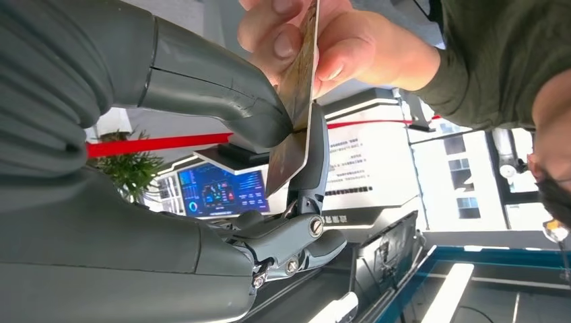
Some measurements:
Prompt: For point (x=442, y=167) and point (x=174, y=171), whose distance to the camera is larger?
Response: point (x=174, y=171)

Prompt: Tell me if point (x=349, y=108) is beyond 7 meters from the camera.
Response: No

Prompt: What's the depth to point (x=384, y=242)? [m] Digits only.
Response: 2.96

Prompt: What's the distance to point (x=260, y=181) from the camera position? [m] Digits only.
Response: 6.89

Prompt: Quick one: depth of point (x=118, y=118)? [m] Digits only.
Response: 2.53

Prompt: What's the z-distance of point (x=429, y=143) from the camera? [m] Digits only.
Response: 5.50

